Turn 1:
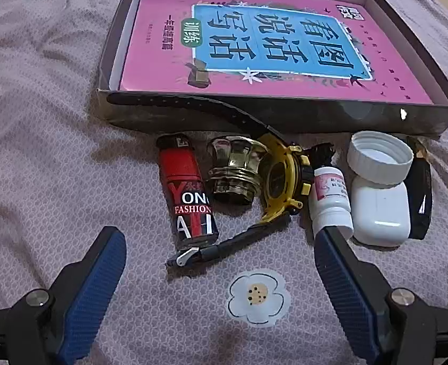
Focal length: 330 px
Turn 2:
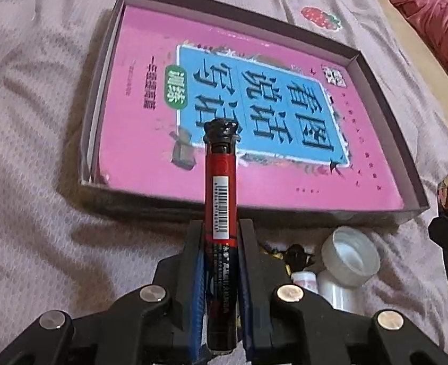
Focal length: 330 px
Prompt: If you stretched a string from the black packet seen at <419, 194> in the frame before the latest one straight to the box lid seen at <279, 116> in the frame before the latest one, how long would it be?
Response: Roughly 122mm in a straight line.

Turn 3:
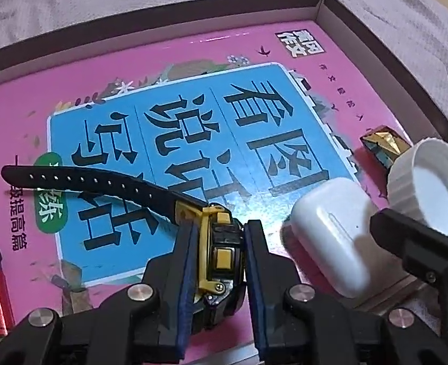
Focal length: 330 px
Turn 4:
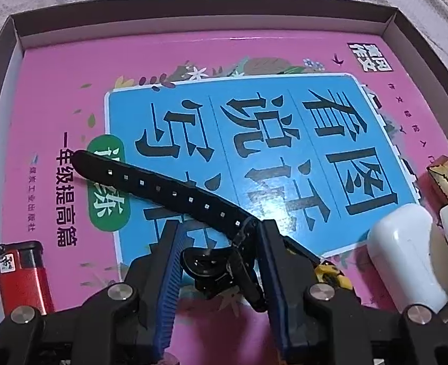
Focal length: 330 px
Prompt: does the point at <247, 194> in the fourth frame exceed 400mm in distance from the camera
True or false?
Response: False

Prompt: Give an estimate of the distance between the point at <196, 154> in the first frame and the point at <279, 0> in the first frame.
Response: 241mm or so.

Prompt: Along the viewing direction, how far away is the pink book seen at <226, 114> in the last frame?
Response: About 177mm.

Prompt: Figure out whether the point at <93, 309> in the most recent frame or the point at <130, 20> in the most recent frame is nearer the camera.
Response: The point at <93, 309> in the most recent frame is nearer the lens.

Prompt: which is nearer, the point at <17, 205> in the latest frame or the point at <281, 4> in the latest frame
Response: It's the point at <17, 205> in the latest frame.

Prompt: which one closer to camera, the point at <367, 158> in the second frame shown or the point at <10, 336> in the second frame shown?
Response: The point at <10, 336> in the second frame shown is in front.

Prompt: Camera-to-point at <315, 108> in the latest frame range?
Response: Close to 190mm.

